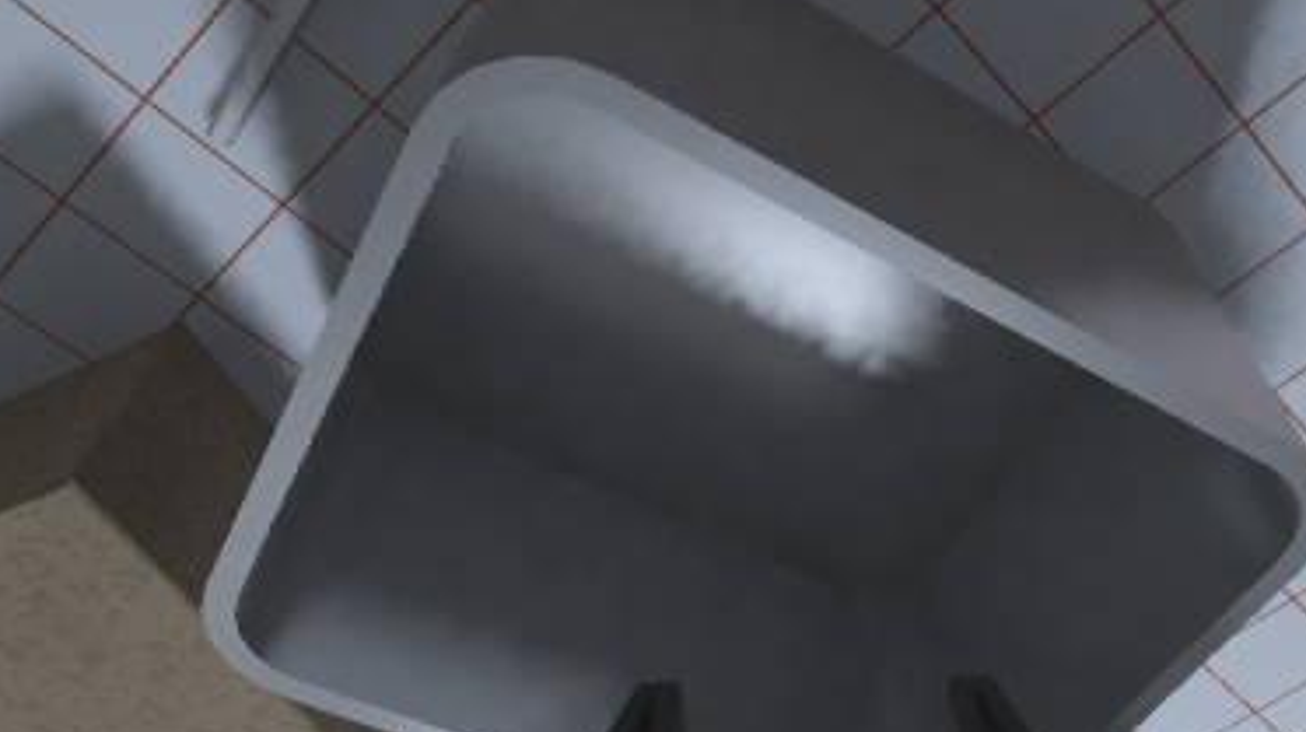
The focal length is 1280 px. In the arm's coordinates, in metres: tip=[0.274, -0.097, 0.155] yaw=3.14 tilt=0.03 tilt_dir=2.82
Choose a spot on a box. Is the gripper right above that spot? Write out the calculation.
Box: pixel (47, 635)
Going straight down, the gripper lands at: (782, 76)
Error right in the picture ≈ -0.136 m
Error up in the picture ≈ -0.081 m
Picture right, in the arm's axes = (cos(yaw), sin(yaw)) = (cos(3.14), sin(3.14)) = (-1.000, 0.002)
Picture up, in the arm's axes = (-sin(yaw), cos(yaw)) = (-0.002, -1.000)
Move = error right × picture right + error up × picture up = -0.136 × (-1.000, 0.002) + (-0.081) × (-0.002, -1.000) = (0.136, 0.081) m
Target = tip + move = (0.274, -0.097) + (0.136, 0.081) = (0.410, -0.016) m
Distance to move = √(0.136² + 0.081²) = 0.158 m
Lined up (within 0.02 m)? 0.158 ≥ 0.02, so no
